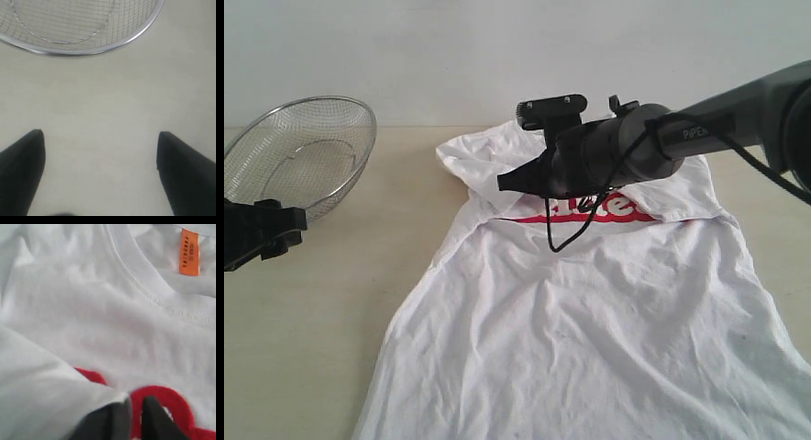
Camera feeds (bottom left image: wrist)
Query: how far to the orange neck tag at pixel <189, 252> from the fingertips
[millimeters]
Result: 148
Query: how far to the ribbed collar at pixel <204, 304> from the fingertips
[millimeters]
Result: 104
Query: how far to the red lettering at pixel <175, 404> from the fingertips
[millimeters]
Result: 45
